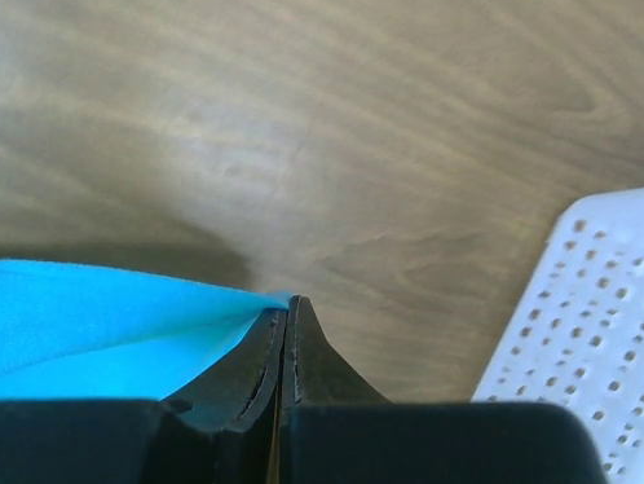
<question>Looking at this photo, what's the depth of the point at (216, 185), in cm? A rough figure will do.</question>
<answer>18 cm</answer>
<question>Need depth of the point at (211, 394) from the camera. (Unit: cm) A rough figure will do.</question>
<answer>8 cm</answer>
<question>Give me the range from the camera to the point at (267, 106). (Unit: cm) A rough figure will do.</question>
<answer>18 cm</answer>
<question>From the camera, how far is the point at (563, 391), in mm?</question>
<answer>203 mm</answer>
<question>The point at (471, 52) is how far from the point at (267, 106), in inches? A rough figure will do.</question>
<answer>4 in</answer>
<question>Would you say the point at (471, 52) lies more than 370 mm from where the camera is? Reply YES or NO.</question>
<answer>NO</answer>
